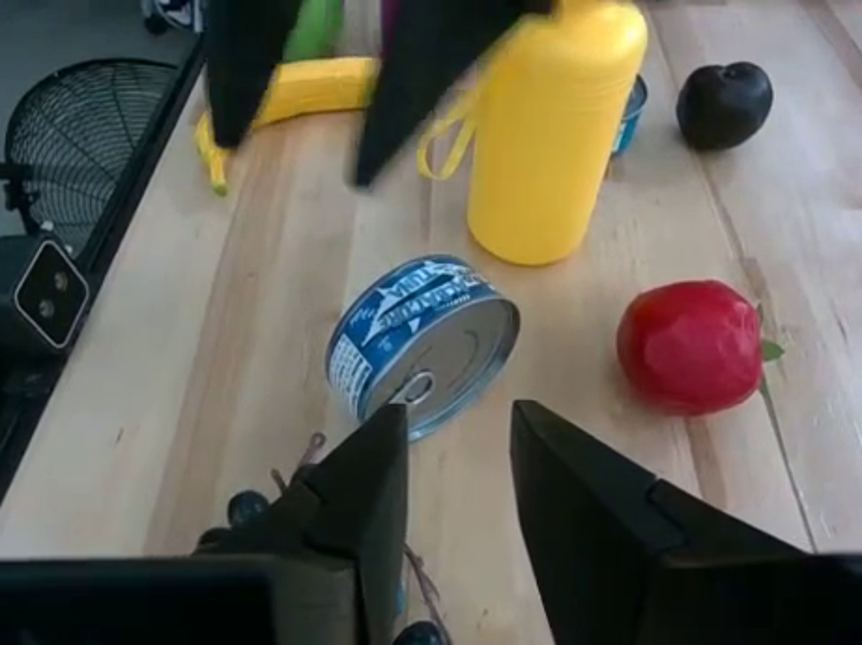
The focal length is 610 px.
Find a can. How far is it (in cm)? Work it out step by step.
Pixel: (423, 339)
Opposite edges: (351, 413), (485, 279)
Size in the image = √((485 - 351)² + (413 - 279)²) = 190 px
Actual size ≈ 7.6 cm
Distance = focal length · actual size / size in the image = 610 · 7.6 / 190 = 24.4 cm
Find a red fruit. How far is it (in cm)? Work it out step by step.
Pixel: (689, 339)
Opposite edges: (689, 281), (689, 414)
Size in the image = 414 - 281 = 133 px
Actual size ≈ 6.0 cm
Distance = focal length · actual size / size in the image = 610 · 6.0 / 133 = 27.5 cm
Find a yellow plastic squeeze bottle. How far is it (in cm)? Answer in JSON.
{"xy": [543, 113], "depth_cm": 27.6}
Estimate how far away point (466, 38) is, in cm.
17.3
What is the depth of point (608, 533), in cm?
6.7
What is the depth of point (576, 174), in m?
0.305
